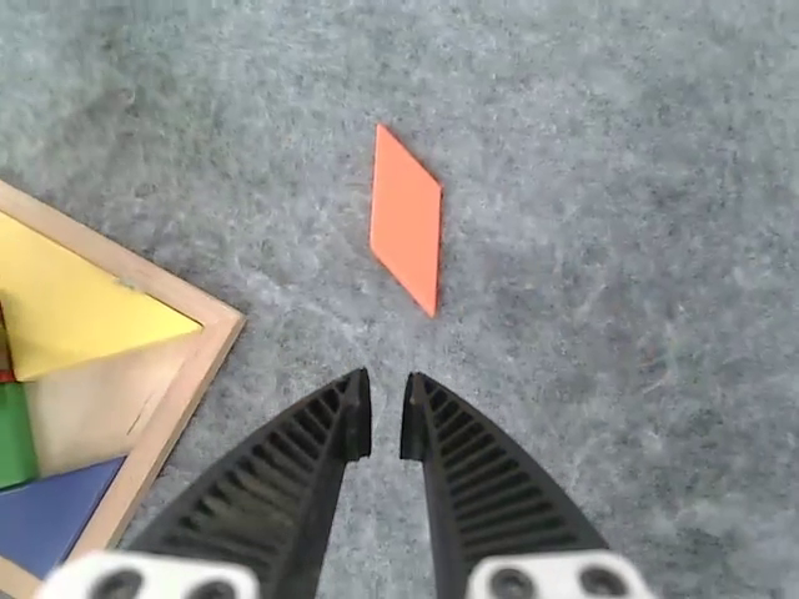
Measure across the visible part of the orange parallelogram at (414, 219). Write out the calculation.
True size ≈ 2.6 cm
Edges: (369, 218), (440, 221)
Size in the image = √((440 - 369)² + (221 - 218)²) = 71 px
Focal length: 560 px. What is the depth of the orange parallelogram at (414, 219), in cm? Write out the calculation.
Depth = focal length × true size / size in the image = 560 × 2.6 / 71 = 20.5 cm
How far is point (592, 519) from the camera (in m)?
0.20
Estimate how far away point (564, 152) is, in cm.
21.8
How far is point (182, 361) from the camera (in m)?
0.20
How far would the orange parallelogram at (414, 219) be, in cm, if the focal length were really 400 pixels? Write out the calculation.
Depth = focal length × true size / size in the image = 400 × 2.6 / 71 = 14.6 cm
